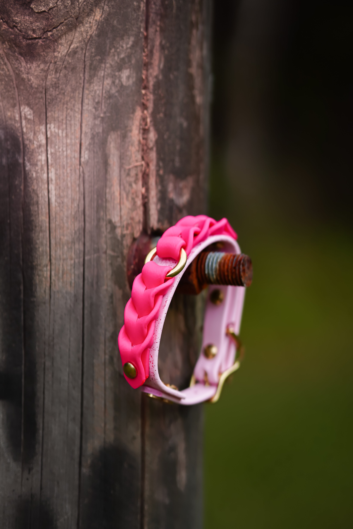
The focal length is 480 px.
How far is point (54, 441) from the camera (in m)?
0.26
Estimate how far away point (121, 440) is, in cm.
27.2
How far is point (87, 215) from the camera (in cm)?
25.9
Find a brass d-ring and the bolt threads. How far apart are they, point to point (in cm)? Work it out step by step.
Brass d-ring: pixel (176, 267), depth ≈ 23.2 cm
Bolt threads: pixel (216, 271), depth ≈ 25.5 cm
Offset in the image plane ≈ 2.2 cm
Depth offset = 25.5 − 23.2 = 2.3 cm
Distance = √(offset in the image plane² + depth offset²) = √(2.2² + 2.3²) = 3.2 cm
